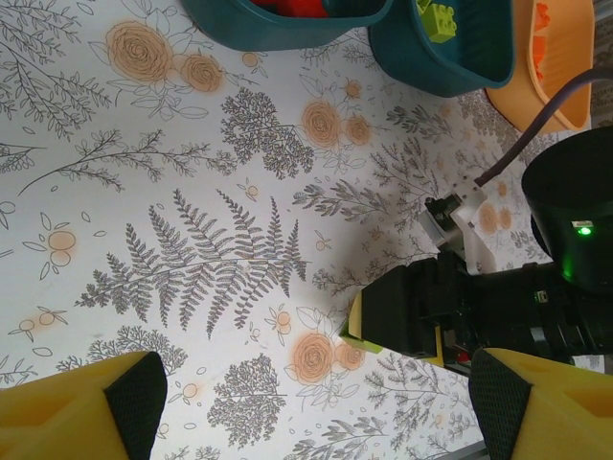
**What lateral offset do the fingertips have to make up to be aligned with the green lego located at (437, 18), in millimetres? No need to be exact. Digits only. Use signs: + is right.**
132

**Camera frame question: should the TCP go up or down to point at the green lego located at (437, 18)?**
up

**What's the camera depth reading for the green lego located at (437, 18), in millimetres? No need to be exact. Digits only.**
393

